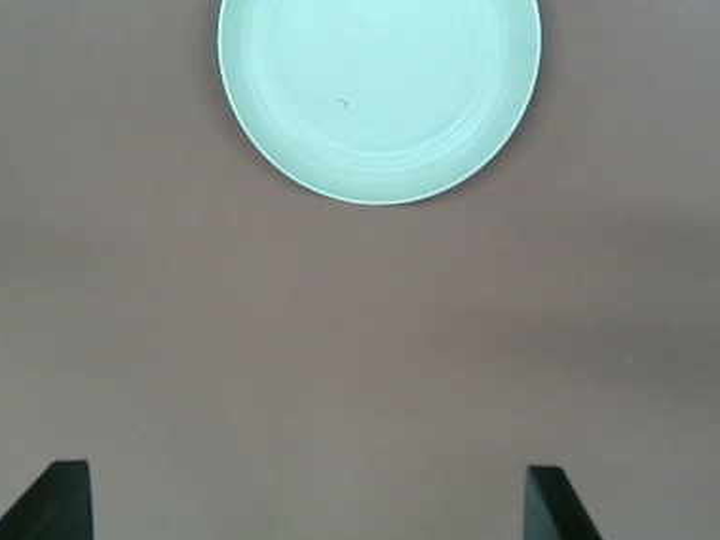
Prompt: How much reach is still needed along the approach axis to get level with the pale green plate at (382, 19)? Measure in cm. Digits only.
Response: 38.5

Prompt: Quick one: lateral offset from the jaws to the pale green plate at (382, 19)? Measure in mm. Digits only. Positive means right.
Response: 28

